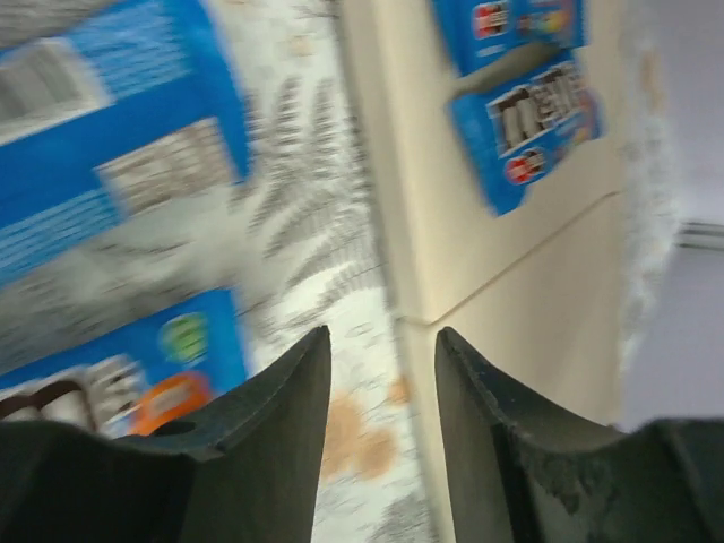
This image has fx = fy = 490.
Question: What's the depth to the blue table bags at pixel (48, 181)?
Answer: 5.2 in

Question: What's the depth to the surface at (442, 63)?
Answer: 8.7 in

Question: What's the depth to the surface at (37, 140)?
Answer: 5.1 in

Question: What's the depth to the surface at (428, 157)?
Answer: 8.8 in

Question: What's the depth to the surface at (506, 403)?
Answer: 3.3 in

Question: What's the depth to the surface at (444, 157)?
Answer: 9.1 in

